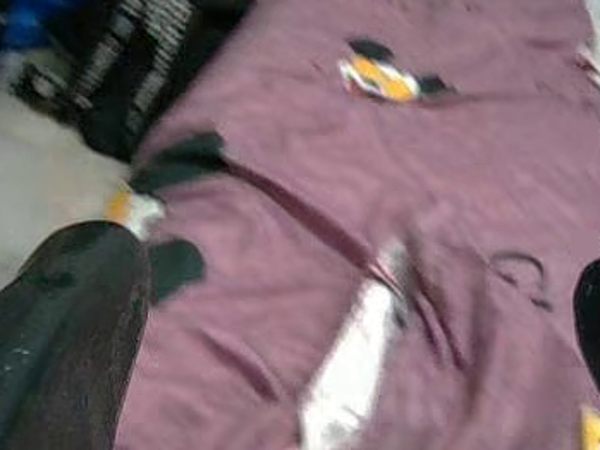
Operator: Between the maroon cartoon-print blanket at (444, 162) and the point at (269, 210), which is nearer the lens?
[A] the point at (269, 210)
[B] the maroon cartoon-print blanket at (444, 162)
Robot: A
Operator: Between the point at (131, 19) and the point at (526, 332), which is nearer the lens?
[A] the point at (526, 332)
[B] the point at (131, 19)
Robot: A
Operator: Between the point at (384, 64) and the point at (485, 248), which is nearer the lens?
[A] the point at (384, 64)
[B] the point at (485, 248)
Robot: B
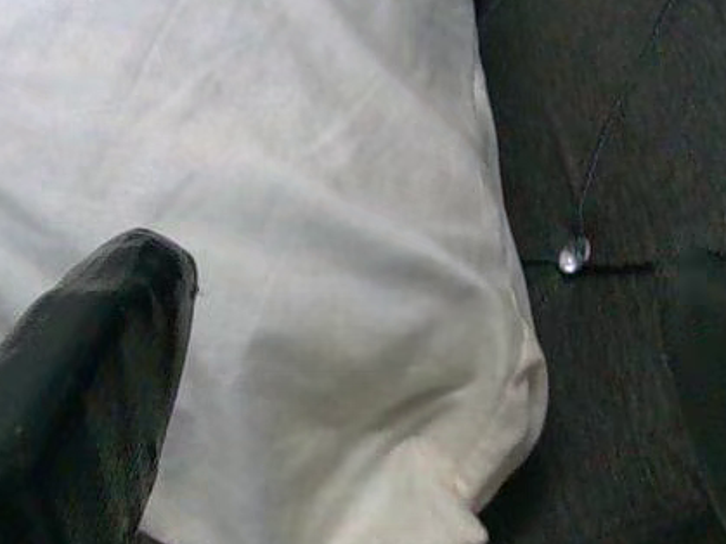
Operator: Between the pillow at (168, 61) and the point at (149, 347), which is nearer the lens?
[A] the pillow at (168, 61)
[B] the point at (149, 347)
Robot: B
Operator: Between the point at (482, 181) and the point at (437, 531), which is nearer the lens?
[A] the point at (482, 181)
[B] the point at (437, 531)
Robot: B
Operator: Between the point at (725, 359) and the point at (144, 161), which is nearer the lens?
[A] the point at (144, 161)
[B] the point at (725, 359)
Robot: B
